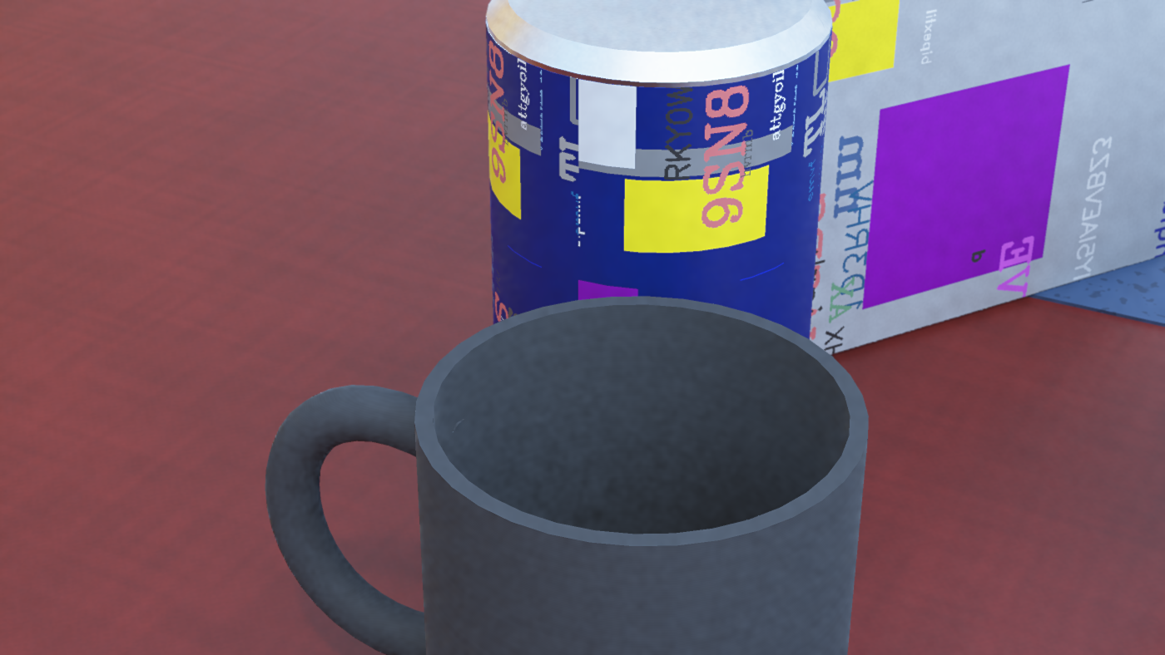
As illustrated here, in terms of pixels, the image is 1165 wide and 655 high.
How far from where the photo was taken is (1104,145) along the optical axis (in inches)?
19.59

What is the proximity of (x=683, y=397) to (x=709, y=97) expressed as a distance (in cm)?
5.5

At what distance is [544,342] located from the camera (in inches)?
13.52

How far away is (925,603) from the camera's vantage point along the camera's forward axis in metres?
0.40

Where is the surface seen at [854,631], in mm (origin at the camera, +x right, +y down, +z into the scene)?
(56, 62, 395)

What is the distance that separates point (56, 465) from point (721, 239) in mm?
177

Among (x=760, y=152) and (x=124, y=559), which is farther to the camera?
(x=124, y=559)

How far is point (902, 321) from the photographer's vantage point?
491 mm

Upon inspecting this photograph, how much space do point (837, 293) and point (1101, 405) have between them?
6.9 cm

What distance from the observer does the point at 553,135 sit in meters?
0.35

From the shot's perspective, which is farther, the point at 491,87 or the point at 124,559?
the point at 124,559

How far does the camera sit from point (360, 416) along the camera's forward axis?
335 millimetres

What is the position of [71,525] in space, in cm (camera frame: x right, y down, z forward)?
(-11.2, 4.4, 42.5)

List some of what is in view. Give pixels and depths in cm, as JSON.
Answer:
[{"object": "mug", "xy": [607, 460], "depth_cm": 36.1}]

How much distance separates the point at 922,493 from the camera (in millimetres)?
436

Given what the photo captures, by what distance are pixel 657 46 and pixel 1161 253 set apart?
0.24 m

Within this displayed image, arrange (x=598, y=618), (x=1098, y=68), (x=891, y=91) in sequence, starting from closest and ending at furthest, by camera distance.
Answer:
(x=598, y=618), (x=891, y=91), (x=1098, y=68)

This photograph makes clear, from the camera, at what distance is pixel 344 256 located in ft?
1.74
